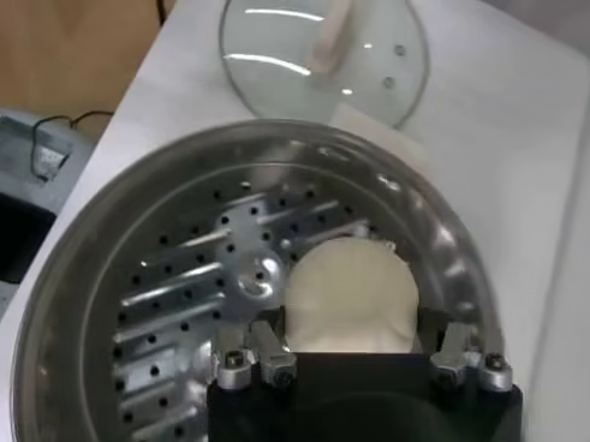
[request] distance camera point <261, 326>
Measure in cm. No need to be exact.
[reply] 19 cm
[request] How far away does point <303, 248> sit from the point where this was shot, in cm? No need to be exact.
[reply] 32 cm
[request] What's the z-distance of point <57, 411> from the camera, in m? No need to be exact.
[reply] 0.25 m
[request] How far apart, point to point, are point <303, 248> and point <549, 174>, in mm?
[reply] 424 mm
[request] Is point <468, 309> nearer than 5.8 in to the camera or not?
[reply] No
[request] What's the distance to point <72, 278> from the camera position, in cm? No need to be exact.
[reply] 26 cm
